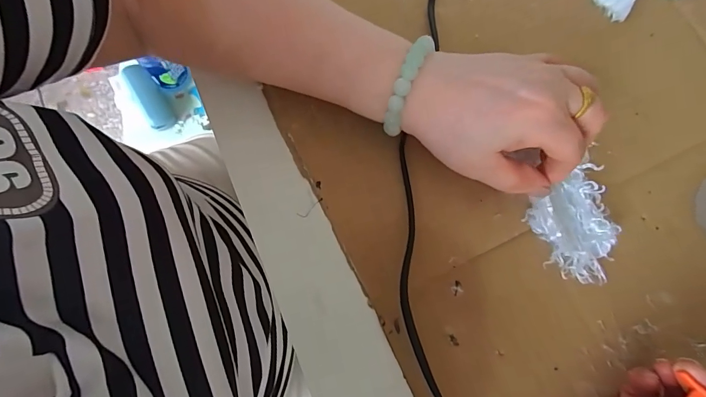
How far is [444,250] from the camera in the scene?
0.850ft

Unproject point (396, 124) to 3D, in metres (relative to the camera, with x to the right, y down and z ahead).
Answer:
(0.026, -0.045, 0.232)

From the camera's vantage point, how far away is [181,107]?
2.694 ft

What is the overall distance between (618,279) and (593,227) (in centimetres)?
3.9

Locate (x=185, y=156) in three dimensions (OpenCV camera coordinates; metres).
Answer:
(-0.200, -0.051, 0.464)

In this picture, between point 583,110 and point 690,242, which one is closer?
point 583,110

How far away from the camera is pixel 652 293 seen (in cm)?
25.7

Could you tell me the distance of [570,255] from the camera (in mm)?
253

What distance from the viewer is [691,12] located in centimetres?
31.6

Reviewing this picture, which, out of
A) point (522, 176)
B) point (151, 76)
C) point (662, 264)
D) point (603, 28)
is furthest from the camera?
point (151, 76)

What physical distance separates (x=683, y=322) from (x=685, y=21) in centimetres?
23.8

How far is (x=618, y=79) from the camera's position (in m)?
0.299

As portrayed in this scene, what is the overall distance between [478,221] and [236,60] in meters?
0.187

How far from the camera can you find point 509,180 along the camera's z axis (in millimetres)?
237

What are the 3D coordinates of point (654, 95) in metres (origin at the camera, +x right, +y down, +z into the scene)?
(0.232, -0.079, 0.298)

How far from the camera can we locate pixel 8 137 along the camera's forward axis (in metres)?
0.155

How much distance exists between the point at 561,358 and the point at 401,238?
4.94 inches

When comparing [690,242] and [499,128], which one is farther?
[690,242]

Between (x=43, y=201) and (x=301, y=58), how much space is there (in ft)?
0.474

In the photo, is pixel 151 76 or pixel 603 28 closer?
pixel 603 28

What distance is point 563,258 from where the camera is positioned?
0.834 ft

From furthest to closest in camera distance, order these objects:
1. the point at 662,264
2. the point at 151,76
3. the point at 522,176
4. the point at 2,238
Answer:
1. the point at 151,76
2. the point at 662,264
3. the point at 522,176
4. the point at 2,238

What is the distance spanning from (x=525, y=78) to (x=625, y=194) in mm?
132
